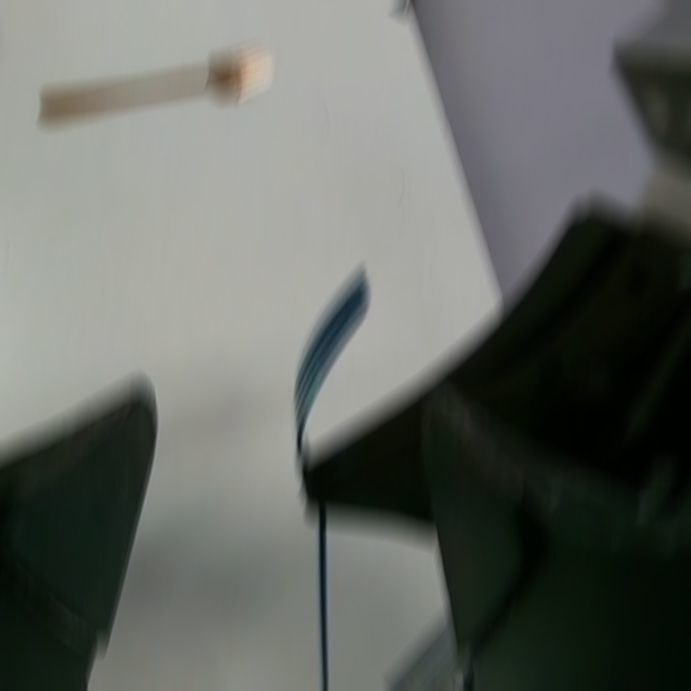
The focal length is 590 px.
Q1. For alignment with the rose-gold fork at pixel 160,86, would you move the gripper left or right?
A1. Left

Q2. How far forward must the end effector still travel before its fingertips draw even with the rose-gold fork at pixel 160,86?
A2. Roughly 31.9 centimeters

